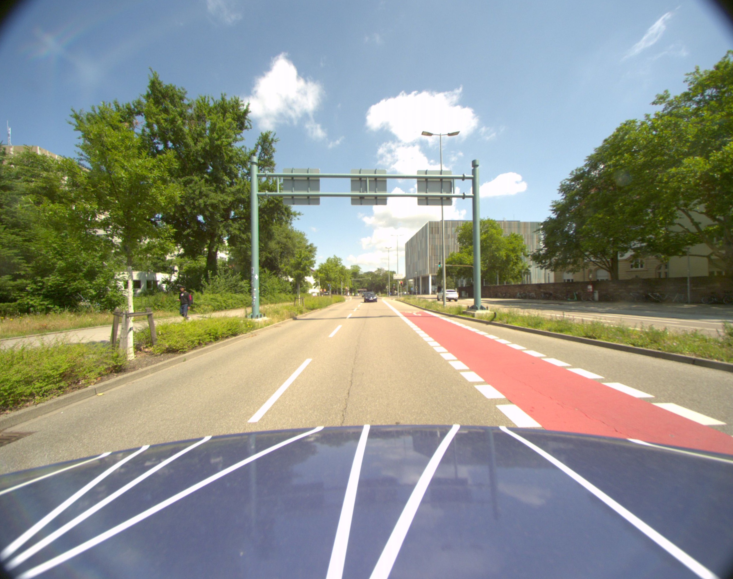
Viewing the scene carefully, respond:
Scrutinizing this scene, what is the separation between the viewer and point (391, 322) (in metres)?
13.2

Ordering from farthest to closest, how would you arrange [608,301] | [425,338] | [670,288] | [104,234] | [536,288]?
[536,288] > [608,301] > [670,288] > [425,338] > [104,234]

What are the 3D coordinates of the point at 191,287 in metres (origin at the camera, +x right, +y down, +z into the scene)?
(-14.41, -0.12, 21.85)

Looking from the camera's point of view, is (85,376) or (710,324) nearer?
(85,376)

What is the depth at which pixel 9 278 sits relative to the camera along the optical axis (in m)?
11.5

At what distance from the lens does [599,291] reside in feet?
93.6

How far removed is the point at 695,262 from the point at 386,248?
58427 millimetres

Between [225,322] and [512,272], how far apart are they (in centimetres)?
5543

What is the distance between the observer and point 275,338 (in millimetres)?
9745

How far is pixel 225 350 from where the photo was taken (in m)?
8.02

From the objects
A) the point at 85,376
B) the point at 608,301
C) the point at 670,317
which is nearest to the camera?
the point at 85,376

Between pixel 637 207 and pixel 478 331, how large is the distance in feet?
70.3

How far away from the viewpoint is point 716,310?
16432 millimetres

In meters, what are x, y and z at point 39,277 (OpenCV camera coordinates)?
(-14.95, -0.53, 12.13)

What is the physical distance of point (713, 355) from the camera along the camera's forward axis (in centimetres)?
482

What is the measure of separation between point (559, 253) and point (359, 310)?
25.3 m

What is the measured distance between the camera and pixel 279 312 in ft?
46.5

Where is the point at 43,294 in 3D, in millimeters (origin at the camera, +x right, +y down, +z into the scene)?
(-14377, 235, 11785)

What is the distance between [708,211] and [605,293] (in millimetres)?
10387

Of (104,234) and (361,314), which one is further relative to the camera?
(361,314)

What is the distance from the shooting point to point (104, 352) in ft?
18.9

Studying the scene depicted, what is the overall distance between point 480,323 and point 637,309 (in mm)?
18129

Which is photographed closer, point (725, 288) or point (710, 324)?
point (710, 324)
